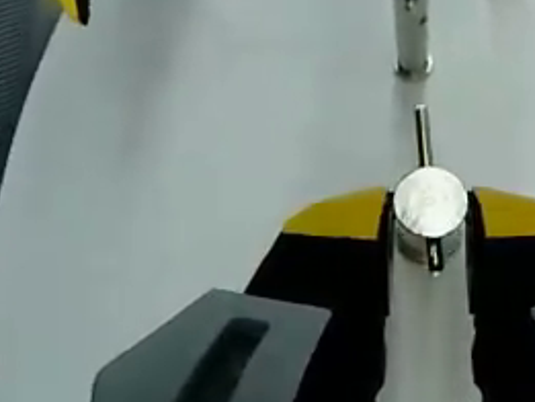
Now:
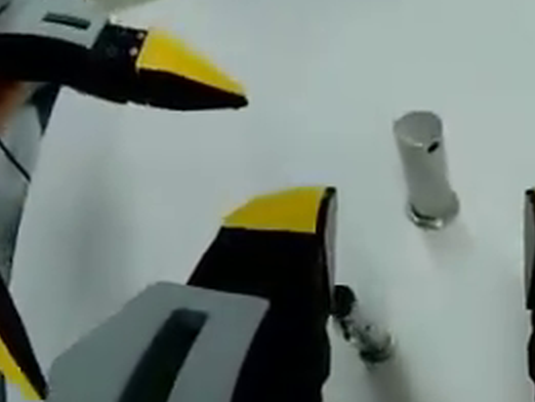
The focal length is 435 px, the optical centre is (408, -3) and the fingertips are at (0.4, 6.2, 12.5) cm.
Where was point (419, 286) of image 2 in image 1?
[469, 31]
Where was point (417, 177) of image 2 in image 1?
out of view
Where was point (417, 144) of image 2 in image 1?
out of view
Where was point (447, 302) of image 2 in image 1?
[489, 53]
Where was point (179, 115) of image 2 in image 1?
out of view
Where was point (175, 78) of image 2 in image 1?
out of view
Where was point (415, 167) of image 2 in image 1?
out of view
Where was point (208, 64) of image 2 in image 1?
out of view
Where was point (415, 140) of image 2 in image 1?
out of view
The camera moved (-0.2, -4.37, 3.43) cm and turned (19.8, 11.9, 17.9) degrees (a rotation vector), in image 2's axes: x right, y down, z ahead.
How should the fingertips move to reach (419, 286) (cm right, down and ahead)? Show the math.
In image 1: (469, 31)
Lens distortion: too large to triangulate
Estimated depth ≈ 16.3 cm
Right of the camera ≈ 0.5 cm
Down from the camera ≈ 12.9 cm
From the fingertips = (right, down, depth) - fingertips = (0.5, 12.9, 16.3) - (0.4, 6.2, 12.5) = (0.1, 6.7, 3.8) cm
Would the fingertips close on that exact spot? no
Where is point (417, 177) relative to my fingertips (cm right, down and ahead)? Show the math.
In image 1: out of view, so can't triangulate
Estimated depth ≈ 17.2 cm
Right of the camera ≈ 0.3 cm
Down from the camera ≈ 7.6 cm
From the fingertips = (right, down, depth) - fingertips = (0.3, 7.6, 17.2) - (0.4, 6.2, 12.5) = (-0.1, 1.4, 4.7) cm
Would the fingertips close on that exact spot? no
